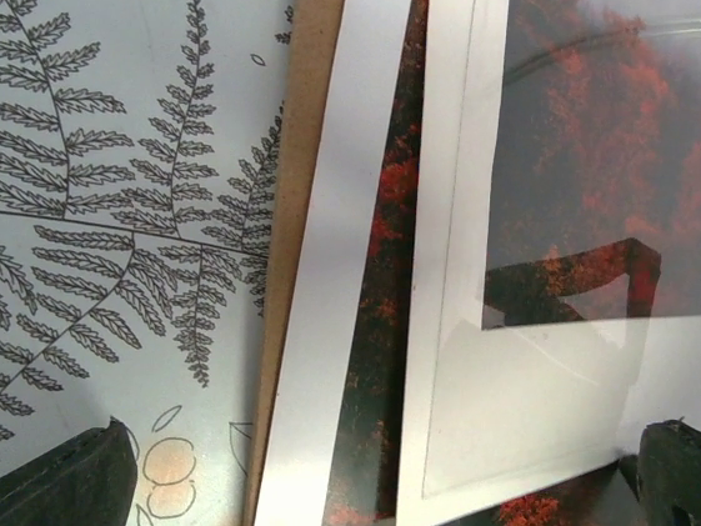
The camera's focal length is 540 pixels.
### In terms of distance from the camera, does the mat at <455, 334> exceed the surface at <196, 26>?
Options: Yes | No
Yes

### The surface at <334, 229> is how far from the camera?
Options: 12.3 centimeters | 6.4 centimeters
12.3 centimeters

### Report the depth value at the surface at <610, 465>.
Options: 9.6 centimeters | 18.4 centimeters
18.4 centimeters

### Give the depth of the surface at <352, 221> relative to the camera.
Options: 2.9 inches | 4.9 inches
4.9 inches

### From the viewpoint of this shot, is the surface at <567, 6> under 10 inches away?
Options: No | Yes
Yes

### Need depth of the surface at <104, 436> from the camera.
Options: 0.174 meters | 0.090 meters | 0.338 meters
0.090 meters

